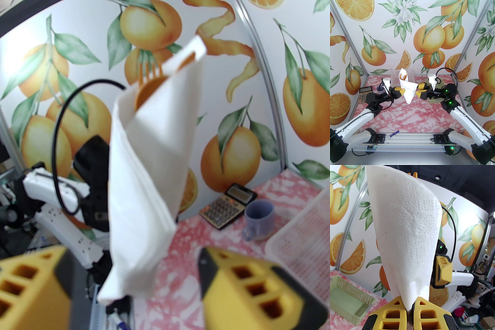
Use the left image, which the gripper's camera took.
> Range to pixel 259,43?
The distance between the lens and pixel 259,43 is 0.662 m.
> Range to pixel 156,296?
The distance between the lens and pixel 156,296 is 0.501 m.
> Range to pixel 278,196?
The distance between the lens and pixel 278,196 is 0.689 m.
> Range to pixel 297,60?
The distance between the lens and pixel 297,60 is 0.527 m.
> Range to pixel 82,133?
The distance between the lens and pixel 82,133 is 0.703 m.
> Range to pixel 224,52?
The distance between the lens and pixel 224,52 is 0.687 m.
